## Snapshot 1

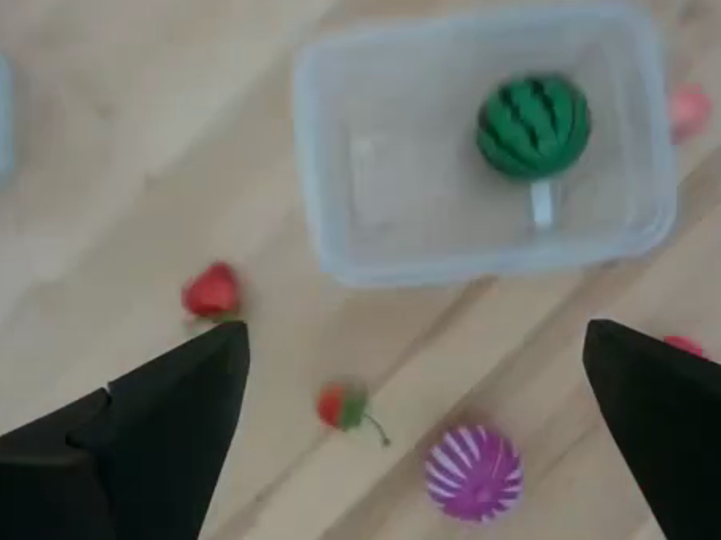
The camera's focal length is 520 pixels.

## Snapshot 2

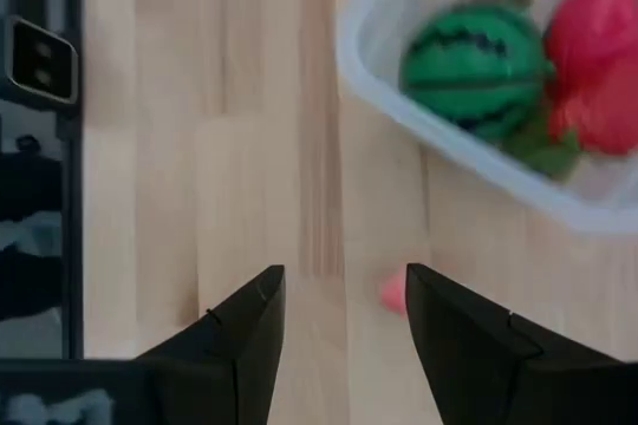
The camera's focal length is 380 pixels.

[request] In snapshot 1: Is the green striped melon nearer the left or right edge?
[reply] Right
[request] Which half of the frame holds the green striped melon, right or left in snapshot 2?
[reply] Right
